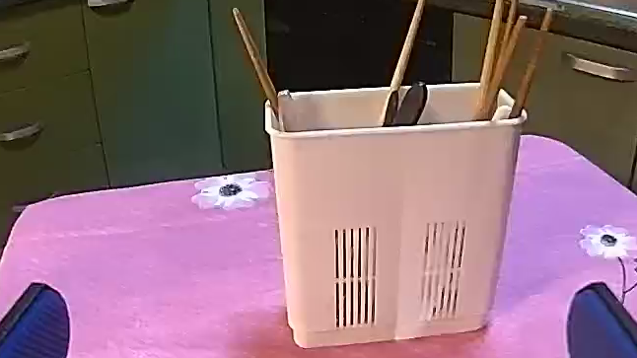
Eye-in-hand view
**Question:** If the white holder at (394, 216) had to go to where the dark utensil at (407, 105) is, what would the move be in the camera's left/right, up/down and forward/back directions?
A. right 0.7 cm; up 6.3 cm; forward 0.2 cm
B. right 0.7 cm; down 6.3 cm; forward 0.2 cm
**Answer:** A

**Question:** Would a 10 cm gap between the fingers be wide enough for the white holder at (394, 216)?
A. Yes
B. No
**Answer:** B

